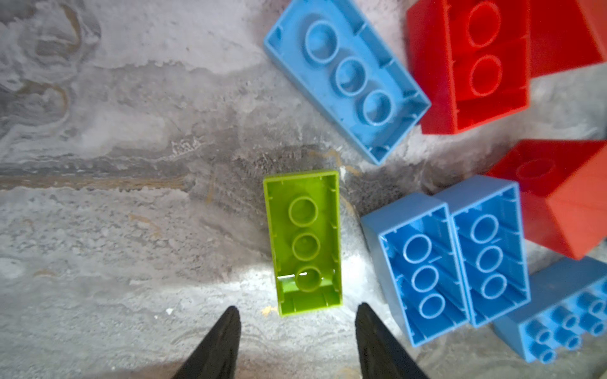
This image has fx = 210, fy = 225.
Relative to the blue brick seen at (323, 44), the gripper is on the left.
The green brick seen at (302, 195) is the target; the vertical direction the blue brick seen at (323, 44) needs to travel in the image is down.
